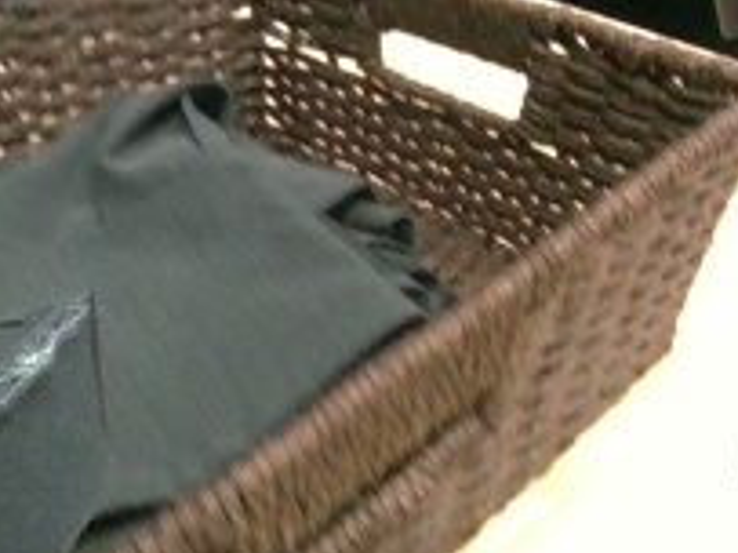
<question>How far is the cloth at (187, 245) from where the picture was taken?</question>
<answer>approx. 299 mm</answer>
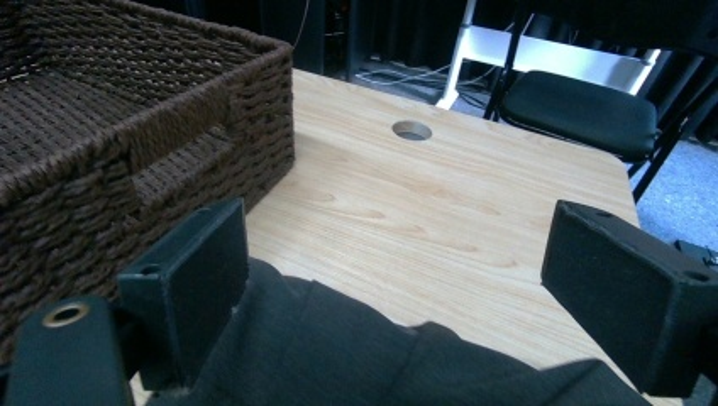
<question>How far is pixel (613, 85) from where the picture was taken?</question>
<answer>approx. 1585 mm</answer>
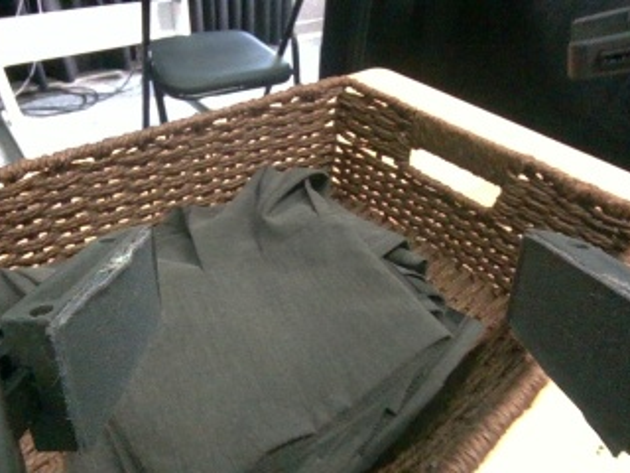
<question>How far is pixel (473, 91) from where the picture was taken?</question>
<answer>approx. 1523 mm</answer>
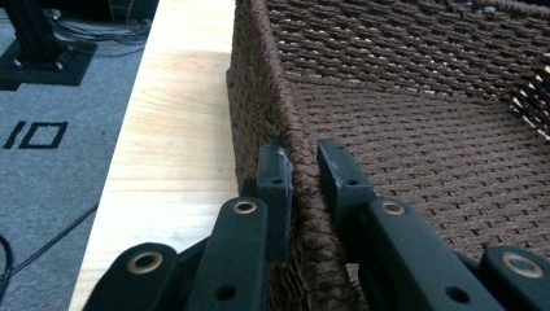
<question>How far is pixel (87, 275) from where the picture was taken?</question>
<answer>approx. 160 mm</answer>
